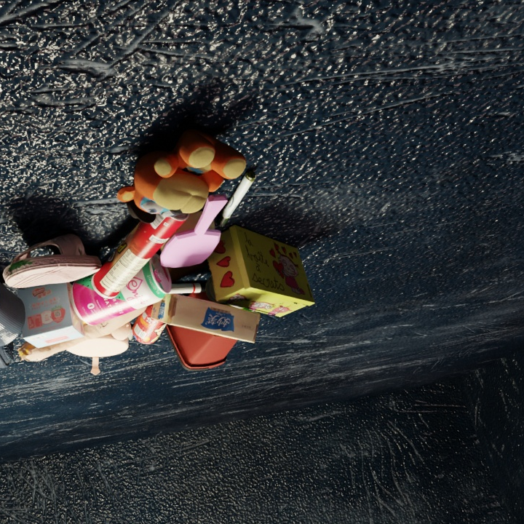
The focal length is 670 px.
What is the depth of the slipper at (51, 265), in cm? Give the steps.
Edges: (8, 286), (97, 257)
True size across the line of sight ≈ 14.5 cm
Size in the image = √((97 - 8)² + (286 - 257)²) = 94 px
Distance = focal length · true size / size in the image = 670 · 14.5 / 94 = 103.4 cm
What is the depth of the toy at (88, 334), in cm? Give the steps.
Edges: (18, 353), (144, 309)
True size across the line of sight ≈ 25.3 cm
Size in the image = √((144 - 18)² + (353 - 309)²) = 133 px
Distance = focal length · true size / size in the image = 670 · 25.3 / 133 = 127.5 cm
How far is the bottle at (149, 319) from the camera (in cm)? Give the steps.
Edges: (165, 301), (136, 341)
True size across the line of sight ≈ 10.2 cm
Size in the image = √((165 - 136)² + (341 - 301)²) = 49 px
Distance = focal length · true size / size in the image = 670 · 10.2 / 49 = 139.5 cm
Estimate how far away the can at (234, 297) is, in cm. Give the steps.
Edges: (205, 290), (254, 301)
True size across the line of sight ≈ 10.3 cm
Size in the image = √((254 - 205)² + (301 - 290)²) = 50 px
Distance = focal length · true size / size in the image = 670 · 10.3 / 50 = 138.0 cm
